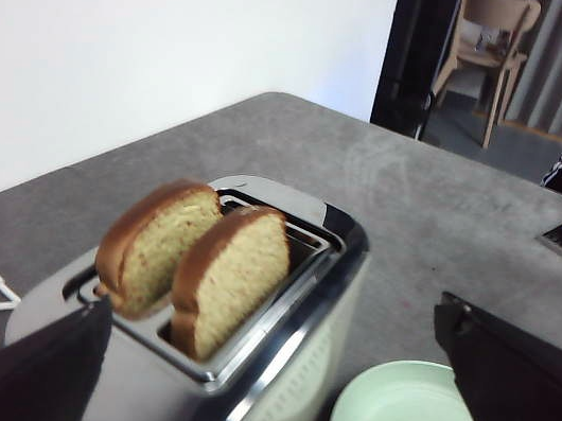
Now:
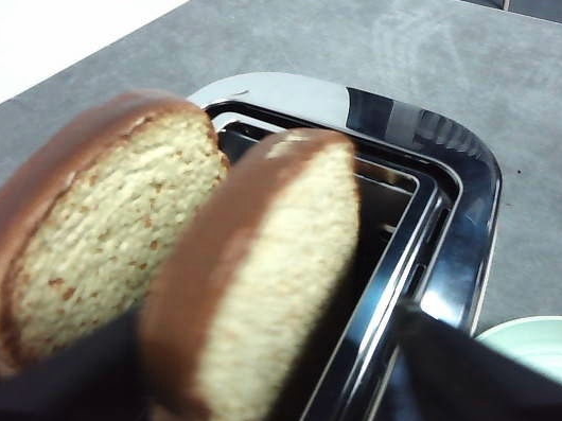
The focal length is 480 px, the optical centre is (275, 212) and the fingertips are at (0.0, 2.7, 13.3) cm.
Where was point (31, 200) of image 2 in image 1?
[140, 217]
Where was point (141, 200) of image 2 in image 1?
[181, 228]
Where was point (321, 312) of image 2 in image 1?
[258, 301]
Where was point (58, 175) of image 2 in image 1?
[153, 208]
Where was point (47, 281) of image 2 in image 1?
[138, 254]
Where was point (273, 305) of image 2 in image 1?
[233, 280]
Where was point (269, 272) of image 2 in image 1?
[233, 262]
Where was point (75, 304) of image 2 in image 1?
[145, 270]
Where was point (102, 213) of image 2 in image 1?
[165, 230]
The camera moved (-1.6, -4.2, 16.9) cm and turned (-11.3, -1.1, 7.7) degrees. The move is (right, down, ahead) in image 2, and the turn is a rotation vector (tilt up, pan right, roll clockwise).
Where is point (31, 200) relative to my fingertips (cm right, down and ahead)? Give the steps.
Same point in image 1: (140, 217)
Lens distortion: small
Corrected for the turn = (140, 217) rotated by (11.3, 1.1, -7.7) degrees = (144, 140)
Parallax in x = 144 - 31 = 113 px
Pixels from centre = 144 - 275 = -131 px
Depth = (focal length × move right - pixels from centre × move ahead) / parallax = (480 × (-1.6) - (-131) × 16.9) / 113 = (-768 - (-2213.9)) / 113 = 1445.9 / 113 = 12.8 cm
Right of the camera = (x - centre x) × depth / focal length = (31 - 275) × 12.8 / 480 = -6.5 cm
Down from the camera = (y - centre y) × depth / focal length = (200 - 212) × 12.8 / 480 = -0.3 cm
Offset = (right, down, depth) - fingertips = (-6.5, -0.3, 12.8) - (0.0, 2.7, 13.3) = (-6.5, -3.0, -0.5) cm
Is that point where the fingertips would close? no
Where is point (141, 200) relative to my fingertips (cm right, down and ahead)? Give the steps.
Same point in image 1: (181, 228)
Lens distortion: small
Corrected for the turn = (181, 228) rotated by (11.3, 1.1, -7.7) degrees = (186, 145)
Parallax in y = 145 - 200 = -55 px
Pixels from centre = 145 - 212 = -67 px
Depth = (focal length × move down - pixels from centre × move ahead) / parallax = (480 × (-4.2) - (-67) × 16.9) / (-55) = (-2016 - (-1132.3)) / (-55) = -883.7 / (-55) = 16.1 cm
Right of the camera = (x - centre x) × depth / focal length = (141 - 275) × 16.1 / 480 = -4.5 cm
Down from the camera = (y - centre y) × depth / focal length = (200 - 212) × 16.1 / 480 = -0.4 cm
Offset = (right, down, depth) - fingertips = (-4.5, -0.4, 16.1) - (0.0, 2.7, 13.3) = (-4.5, -3.1, 2.8) cm
Is that point where the fingertips would close? no
